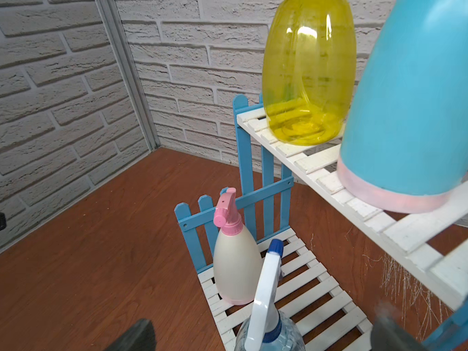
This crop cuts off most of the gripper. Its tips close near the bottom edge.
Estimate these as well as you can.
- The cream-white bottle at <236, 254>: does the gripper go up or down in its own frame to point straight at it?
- The gripper should go down.
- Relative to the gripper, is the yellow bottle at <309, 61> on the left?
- No
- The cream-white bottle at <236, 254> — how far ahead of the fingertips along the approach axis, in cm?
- The cream-white bottle at <236, 254> is 20.9 centimeters ahead.
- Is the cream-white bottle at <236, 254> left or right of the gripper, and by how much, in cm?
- Looks like 4.4 centimeters to the left.
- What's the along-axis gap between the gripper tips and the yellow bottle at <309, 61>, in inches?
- Roughly 6.0 inches ahead of the tips.
